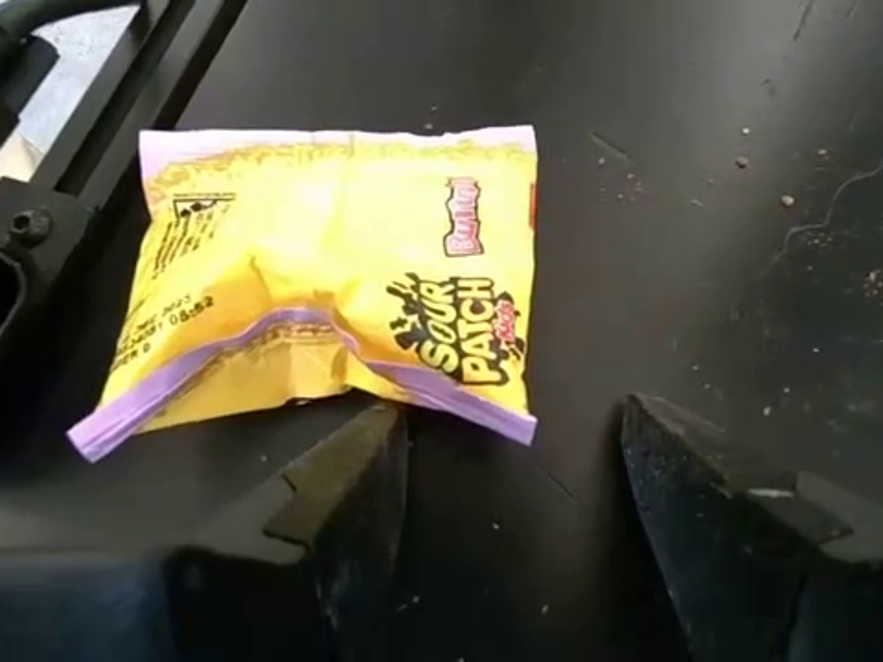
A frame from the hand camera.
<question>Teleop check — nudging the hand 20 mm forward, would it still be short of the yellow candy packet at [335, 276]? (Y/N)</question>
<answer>N</answer>
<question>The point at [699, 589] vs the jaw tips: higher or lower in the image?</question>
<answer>lower</answer>
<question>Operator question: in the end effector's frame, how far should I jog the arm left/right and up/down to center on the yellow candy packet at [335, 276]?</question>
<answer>3.2 cm left and 2.7 cm up</answer>
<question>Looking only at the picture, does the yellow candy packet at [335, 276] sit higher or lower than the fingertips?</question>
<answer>higher</answer>
